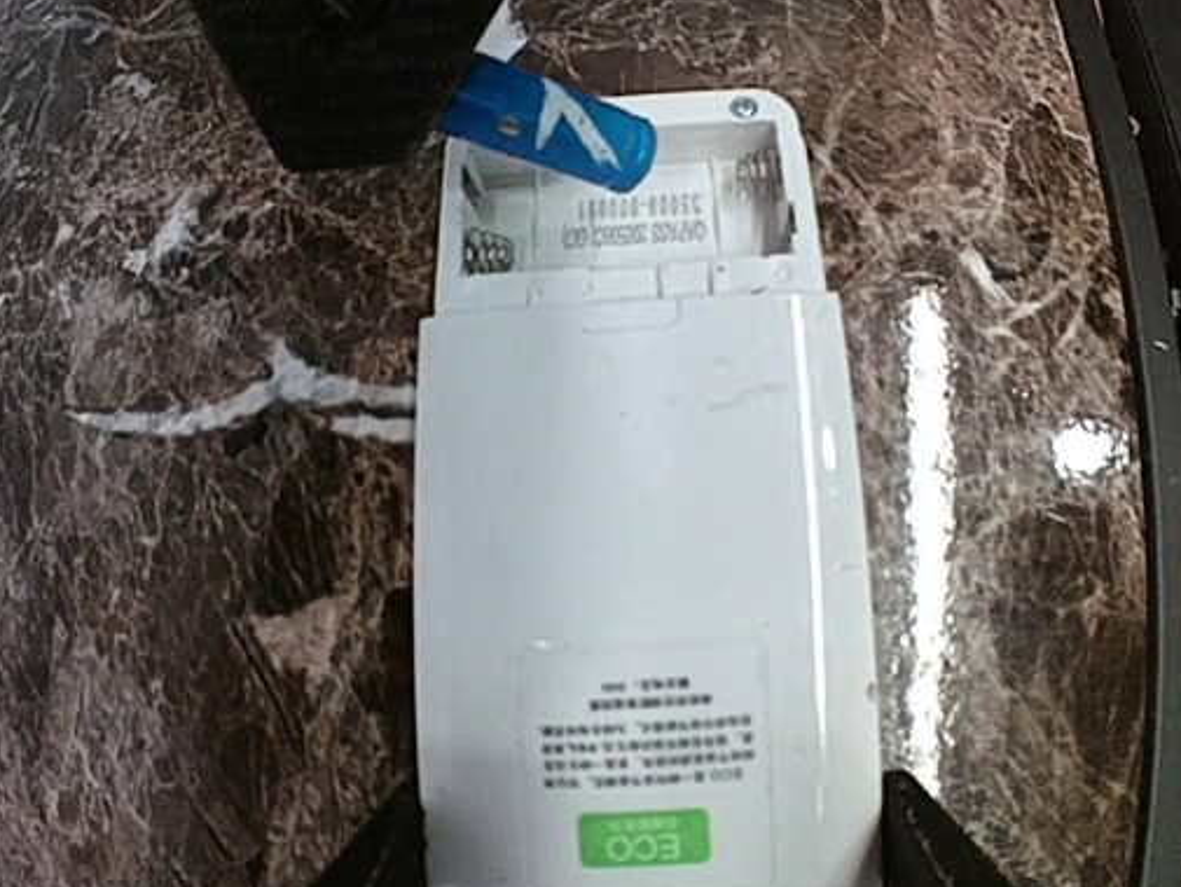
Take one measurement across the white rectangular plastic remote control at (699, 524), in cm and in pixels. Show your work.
Real size ≈ 5.4 cm
Endpoints: (415, 534), (863, 519)
Size in pixels = sqrt((863 - 415)^2 + (534 - 519)^2) = 448 px
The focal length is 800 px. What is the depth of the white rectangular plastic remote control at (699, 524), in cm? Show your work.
Distance from the camera = focal length * real size / size in pixels = 800 * 5.4 / 448 = 9.6 cm
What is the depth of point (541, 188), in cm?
11.6
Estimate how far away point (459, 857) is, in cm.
8.1
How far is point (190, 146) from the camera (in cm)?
13.7
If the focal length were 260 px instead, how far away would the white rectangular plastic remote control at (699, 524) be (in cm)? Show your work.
Distance from the camera = focal length * real size / size in pixels = 260 * 5.4 / 448 = 3.1 cm
